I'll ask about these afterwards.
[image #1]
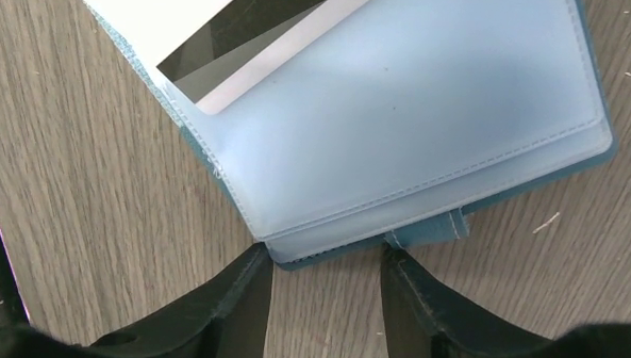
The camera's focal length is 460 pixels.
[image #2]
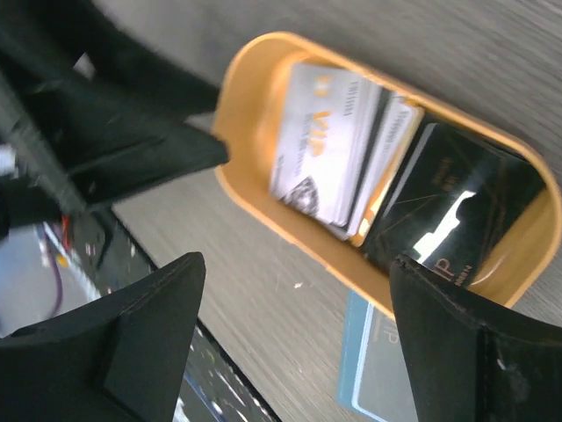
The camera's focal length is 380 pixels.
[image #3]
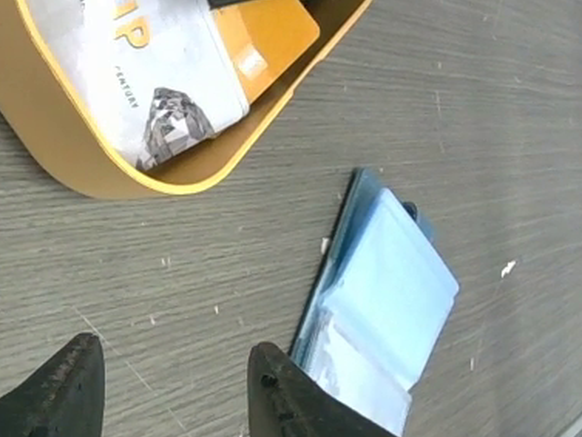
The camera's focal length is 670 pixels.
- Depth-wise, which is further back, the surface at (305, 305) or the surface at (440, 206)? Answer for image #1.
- Between the surface at (305, 305) and the surface at (440, 206), the more distant from the lens is the surface at (305, 305).
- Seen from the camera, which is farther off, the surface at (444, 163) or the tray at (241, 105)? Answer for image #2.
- For the surface at (444, 163) versus the tray at (241, 105), the deeper object is the tray at (241, 105).
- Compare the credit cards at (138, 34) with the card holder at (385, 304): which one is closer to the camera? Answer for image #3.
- In the depth comparison of the credit cards at (138, 34) and the card holder at (385, 304), the closer one is the credit cards.
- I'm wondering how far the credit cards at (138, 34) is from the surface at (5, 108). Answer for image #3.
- Going straight from the surface at (5, 108) to the credit cards at (138, 34) covers 56 mm.
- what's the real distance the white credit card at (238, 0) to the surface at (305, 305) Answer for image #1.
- The distance separating the white credit card at (238, 0) and the surface at (305, 305) is roughly 104 mm.
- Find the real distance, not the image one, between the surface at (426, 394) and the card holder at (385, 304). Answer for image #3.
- The card holder at (385, 304) lies at a distance from the surface at (426, 394) of about 96 mm.
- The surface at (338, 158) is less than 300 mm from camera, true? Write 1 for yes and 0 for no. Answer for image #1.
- 1
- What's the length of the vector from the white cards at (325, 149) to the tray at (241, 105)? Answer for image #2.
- The actual distance between the white cards at (325, 149) and the tray at (241, 105) is close to 63 mm.
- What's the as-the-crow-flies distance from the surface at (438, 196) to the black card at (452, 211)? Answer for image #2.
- Measured in 3D, the distance from the surface at (438, 196) to the black card at (452, 211) is 10 mm.
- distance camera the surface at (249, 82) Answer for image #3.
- The surface at (249, 82) lies at roughly 249 mm from the camera.
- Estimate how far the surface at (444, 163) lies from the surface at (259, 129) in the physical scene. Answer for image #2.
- The distance from the surface at (259, 129) to the surface at (444, 163) is 123 mm.
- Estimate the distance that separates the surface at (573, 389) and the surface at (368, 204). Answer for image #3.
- The direct distance between the surface at (573, 389) and the surface at (368, 204) works out to 394 mm.
